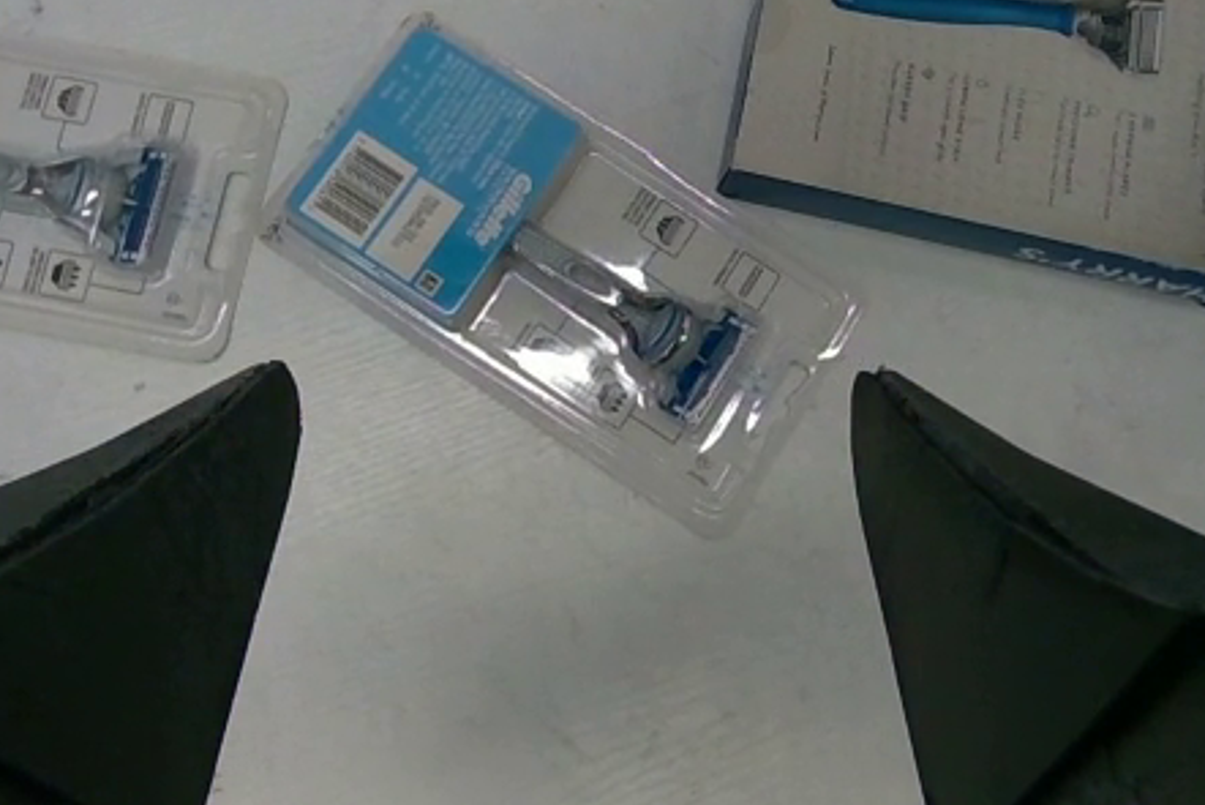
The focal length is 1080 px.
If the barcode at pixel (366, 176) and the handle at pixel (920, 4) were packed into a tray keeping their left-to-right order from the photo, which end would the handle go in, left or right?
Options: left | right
right
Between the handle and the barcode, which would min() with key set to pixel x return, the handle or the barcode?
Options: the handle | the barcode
the barcode
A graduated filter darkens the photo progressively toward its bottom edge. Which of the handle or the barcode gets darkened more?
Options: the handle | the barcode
the barcode
